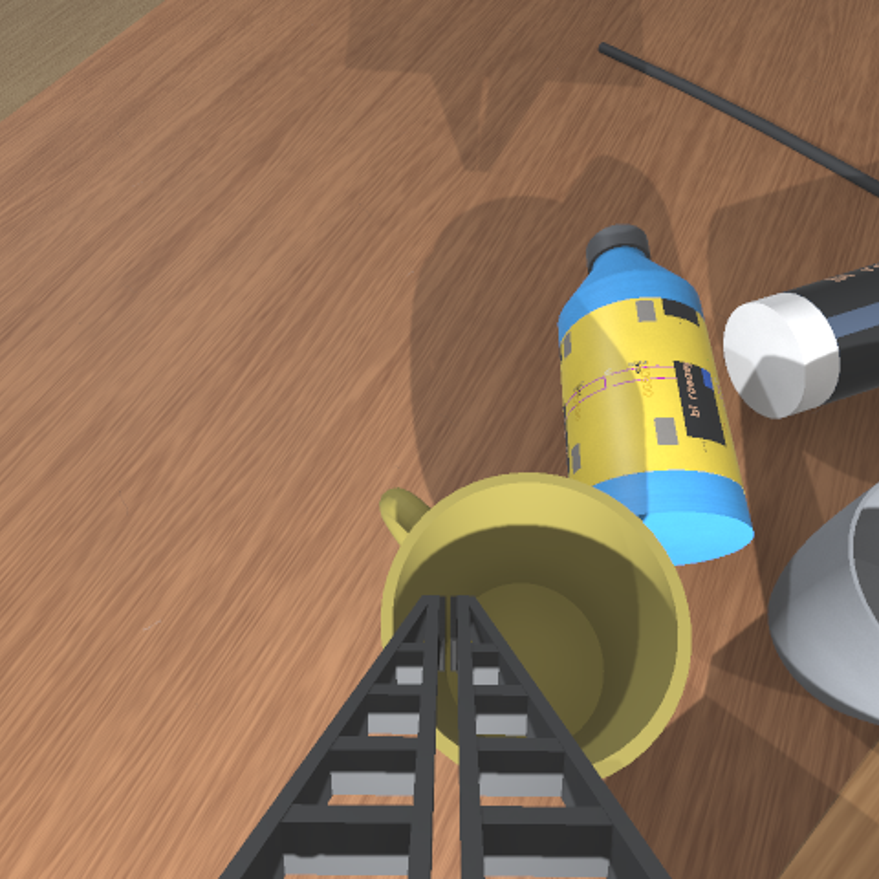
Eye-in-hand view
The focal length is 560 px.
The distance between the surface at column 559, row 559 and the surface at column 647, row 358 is 8.2 cm.
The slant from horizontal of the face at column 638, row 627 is 88 deg.
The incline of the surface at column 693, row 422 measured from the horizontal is 18 deg.
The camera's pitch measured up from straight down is 30 deg.
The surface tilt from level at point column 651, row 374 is 5 deg.
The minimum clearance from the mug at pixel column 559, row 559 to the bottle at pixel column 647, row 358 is 0.8 cm.
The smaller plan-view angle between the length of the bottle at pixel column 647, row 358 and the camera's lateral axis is 87 deg.
